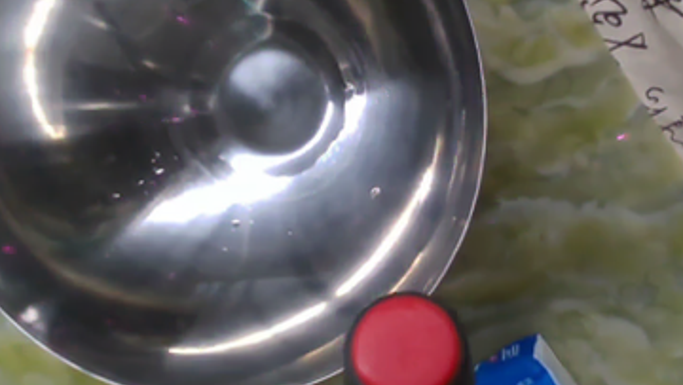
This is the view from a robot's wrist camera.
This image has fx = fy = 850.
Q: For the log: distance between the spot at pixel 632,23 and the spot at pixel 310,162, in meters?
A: 0.204 meters.
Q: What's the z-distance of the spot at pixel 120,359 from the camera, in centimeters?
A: 44.0 centimeters.
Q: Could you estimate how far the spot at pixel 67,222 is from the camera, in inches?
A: 17.6 inches.
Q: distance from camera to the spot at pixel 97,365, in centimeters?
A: 43.6 centimeters.
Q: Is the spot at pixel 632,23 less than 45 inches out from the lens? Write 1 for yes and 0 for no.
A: 1
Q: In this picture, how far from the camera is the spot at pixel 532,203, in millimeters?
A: 507 millimeters.
